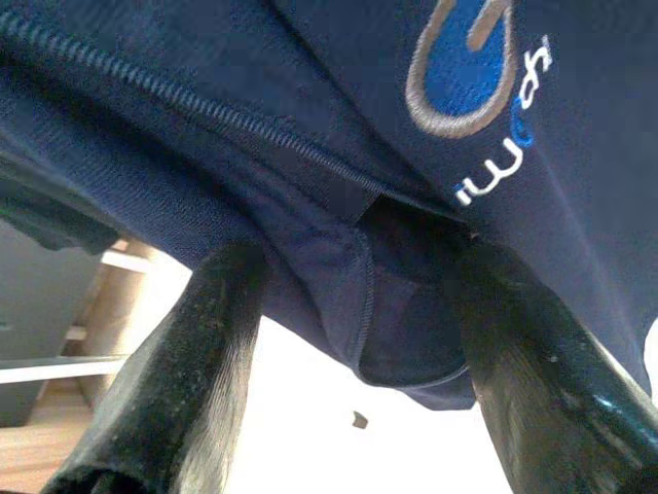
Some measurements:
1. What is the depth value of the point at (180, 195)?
92 mm, roughly.
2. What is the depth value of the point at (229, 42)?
69 mm, roughly.
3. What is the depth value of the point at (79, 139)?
77 mm, roughly.
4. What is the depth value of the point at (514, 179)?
95 mm, roughly.
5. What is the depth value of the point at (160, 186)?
90 mm, roughly.
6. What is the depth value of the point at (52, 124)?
74 mm, roughly.
